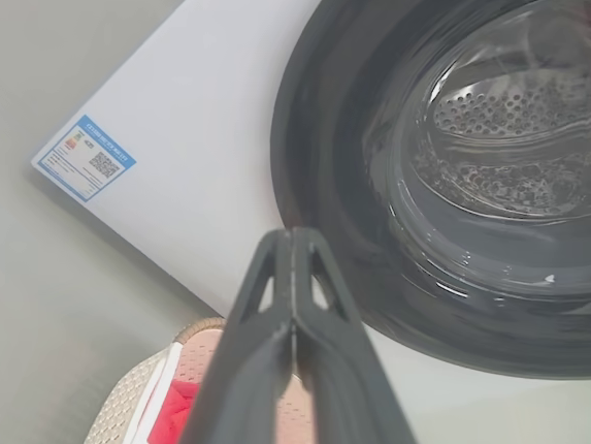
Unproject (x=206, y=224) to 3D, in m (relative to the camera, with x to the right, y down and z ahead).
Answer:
(-0.097, 0.003, 0.556)

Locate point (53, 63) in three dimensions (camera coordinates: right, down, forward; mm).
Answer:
(-328, -215, 673)

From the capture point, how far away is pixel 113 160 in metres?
0.525

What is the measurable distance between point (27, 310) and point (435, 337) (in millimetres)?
420

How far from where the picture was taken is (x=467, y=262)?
0.497 m

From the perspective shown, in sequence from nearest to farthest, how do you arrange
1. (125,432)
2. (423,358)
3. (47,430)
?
(125,432), (47,430), (423,358)

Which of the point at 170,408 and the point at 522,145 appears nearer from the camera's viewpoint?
the point at 522,145

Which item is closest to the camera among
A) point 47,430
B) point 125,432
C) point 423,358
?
point 125,432

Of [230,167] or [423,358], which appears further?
[423,358]

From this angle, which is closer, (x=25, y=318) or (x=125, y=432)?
(x=125, y=432)

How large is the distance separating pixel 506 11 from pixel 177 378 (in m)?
0.482

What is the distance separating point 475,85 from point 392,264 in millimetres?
183

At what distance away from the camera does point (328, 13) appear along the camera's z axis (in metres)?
0.353

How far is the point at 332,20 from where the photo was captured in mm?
354

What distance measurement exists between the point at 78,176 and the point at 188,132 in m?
0.158

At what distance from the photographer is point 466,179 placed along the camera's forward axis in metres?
0.474

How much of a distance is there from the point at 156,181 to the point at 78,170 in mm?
93

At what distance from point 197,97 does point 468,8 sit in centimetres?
23.8

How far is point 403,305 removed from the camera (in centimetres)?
51.0

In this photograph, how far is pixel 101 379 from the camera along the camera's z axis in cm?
54.8

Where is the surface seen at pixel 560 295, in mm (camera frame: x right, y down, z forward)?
(249, 69, 468)

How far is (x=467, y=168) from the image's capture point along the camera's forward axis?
46.9 centimetres

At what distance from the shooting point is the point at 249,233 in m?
0.549
